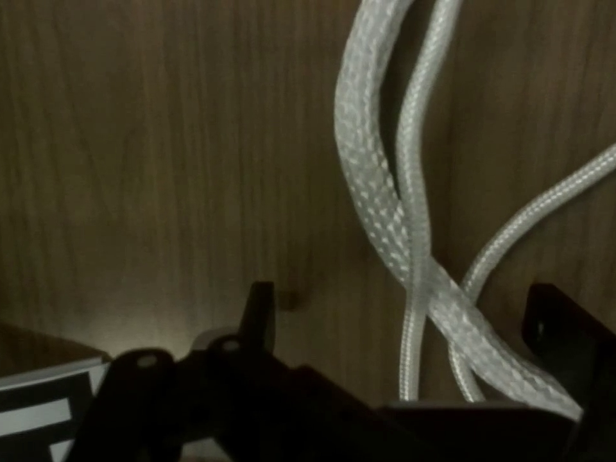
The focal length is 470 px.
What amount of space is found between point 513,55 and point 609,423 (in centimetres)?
10.8

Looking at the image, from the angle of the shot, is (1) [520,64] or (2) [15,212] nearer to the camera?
(1) [520,64]

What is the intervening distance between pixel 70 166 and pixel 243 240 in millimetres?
65

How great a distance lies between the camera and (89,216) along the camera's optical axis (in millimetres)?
168

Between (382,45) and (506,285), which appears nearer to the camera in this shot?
(382,45)

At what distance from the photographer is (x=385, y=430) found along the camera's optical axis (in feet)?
0.254

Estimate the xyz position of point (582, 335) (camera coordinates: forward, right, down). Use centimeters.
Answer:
(12.6, 7.4, 2.8)

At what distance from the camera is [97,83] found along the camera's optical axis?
0.517 feet

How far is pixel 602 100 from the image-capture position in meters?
0.144

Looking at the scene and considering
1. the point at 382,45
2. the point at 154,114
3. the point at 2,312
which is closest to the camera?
the point at 382,45

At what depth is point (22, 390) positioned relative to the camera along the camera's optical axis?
0.170 metres

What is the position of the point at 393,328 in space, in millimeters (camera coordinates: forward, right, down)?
(166, 30, 35)

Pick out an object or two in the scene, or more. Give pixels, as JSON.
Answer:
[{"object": "thick braided rope", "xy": [362, 128]}]

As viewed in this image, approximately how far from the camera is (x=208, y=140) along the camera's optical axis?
6.23 inches

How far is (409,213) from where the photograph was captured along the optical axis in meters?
0.148

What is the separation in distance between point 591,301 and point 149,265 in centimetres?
15.4

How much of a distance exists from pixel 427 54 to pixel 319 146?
4.3cm

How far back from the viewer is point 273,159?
0.158 metres
